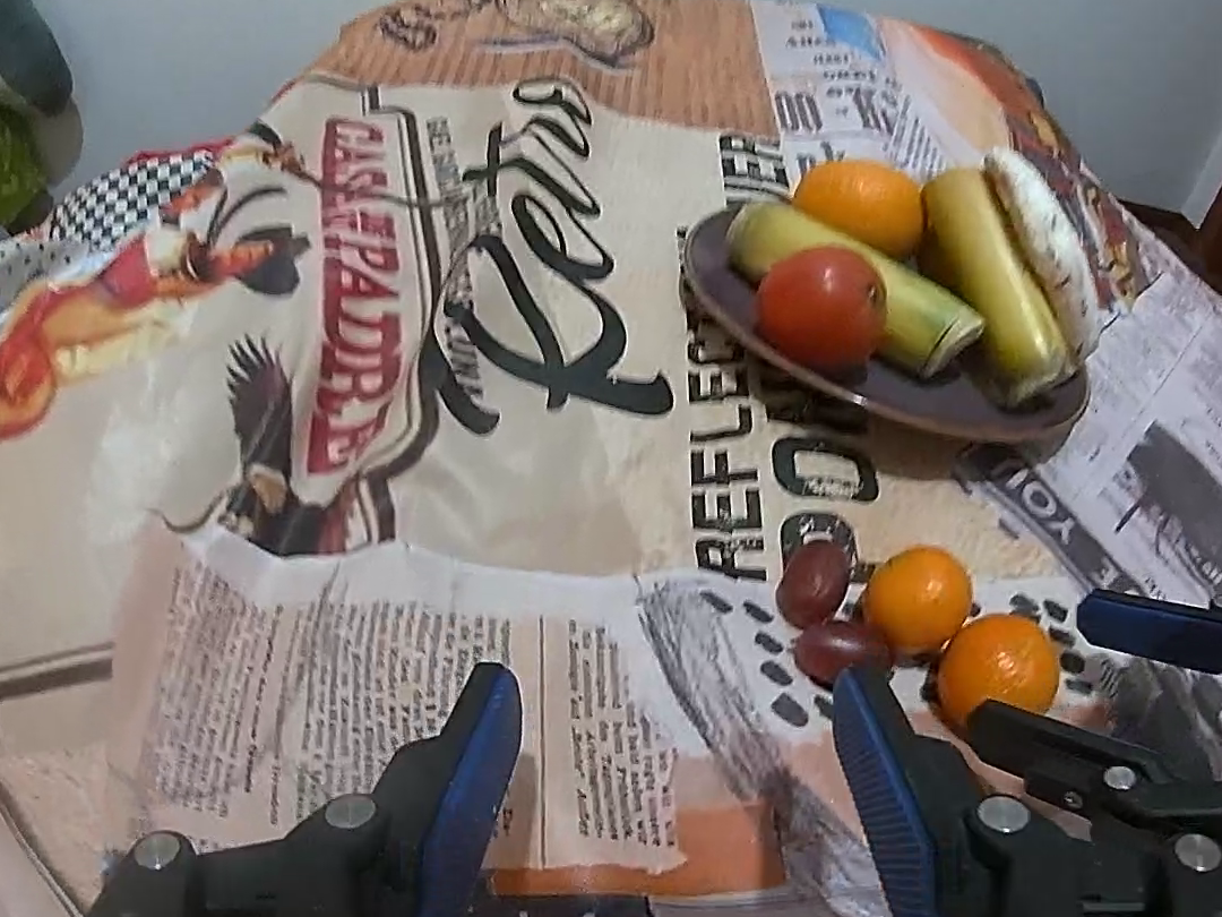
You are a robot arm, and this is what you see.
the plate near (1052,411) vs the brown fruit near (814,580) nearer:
The brown fruit
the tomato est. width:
4.6 cm
